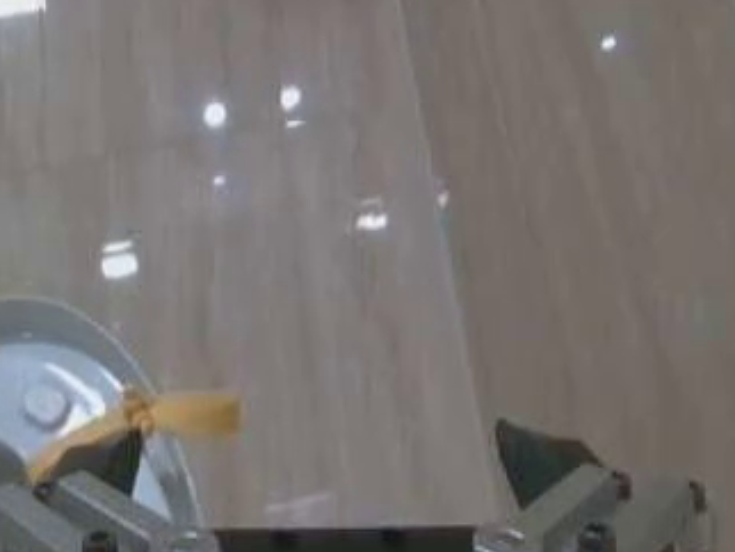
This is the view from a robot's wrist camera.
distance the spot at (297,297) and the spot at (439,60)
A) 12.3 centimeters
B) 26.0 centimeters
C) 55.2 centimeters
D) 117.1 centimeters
B)
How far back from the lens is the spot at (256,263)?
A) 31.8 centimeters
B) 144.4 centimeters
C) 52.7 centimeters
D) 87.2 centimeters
D)
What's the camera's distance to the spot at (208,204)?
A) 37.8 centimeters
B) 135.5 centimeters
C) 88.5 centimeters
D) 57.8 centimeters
C)
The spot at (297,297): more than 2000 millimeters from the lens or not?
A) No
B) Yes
A)
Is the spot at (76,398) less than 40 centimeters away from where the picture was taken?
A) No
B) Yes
A)
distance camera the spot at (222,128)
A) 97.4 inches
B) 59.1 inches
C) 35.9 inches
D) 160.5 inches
C)
